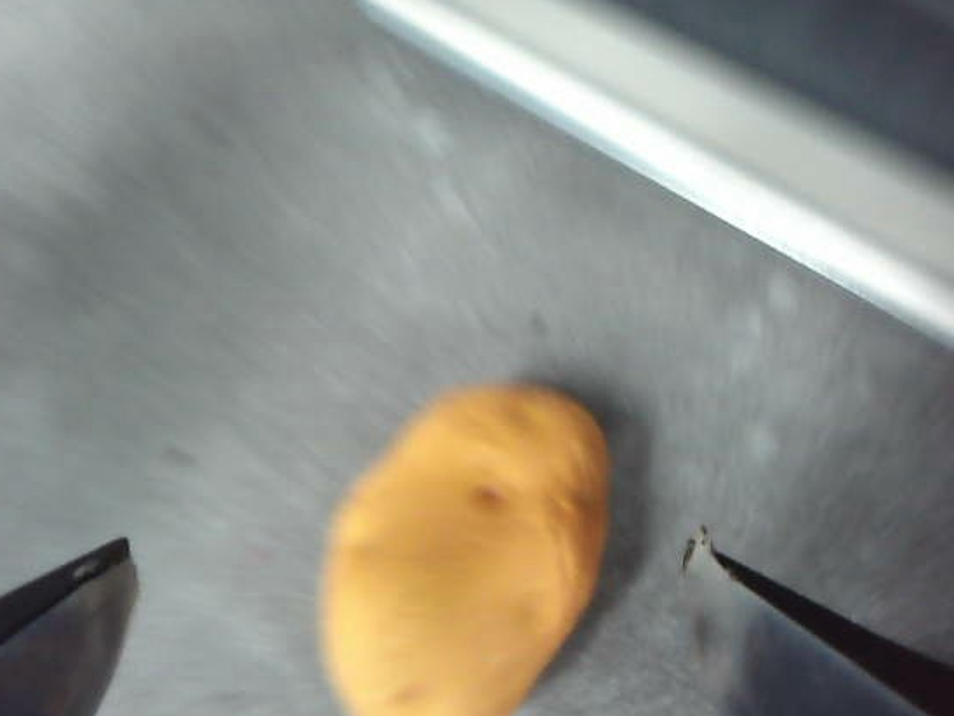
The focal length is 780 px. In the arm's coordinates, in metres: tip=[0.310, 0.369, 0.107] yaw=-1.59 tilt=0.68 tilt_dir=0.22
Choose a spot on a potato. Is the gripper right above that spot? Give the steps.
Potato: at (468, 558)
Going straight down, the gripper lands at: (445, 580)
Error right in the image ≈ 0.005 m
Error up in the image ≈ 0.005 m
Image right, in the arm's axes = (cos(yaw), sin(yaw)) = (cos(-1.59), sin(-1.59)) = (-0.019, -1.000)
Image up, in the arm's axes = (-sin(yaw), cos(yaw)) = (1.000, -0.019)
Move = error right · image right + error up · image up = 0.005 · (-0.019, -1.000) + 0.005 · (1.000, -0.019) = (0.005, -0.005) m
New position = tip + move = (0.310, 0.369) + (0.005, -0.005) = (0.315, 0.364) m
Distance to move = √(0.005² + (-0.005)²) = 0.007 m
Lined up (within 0.02 m)? 0.007 < 0.02, so yes
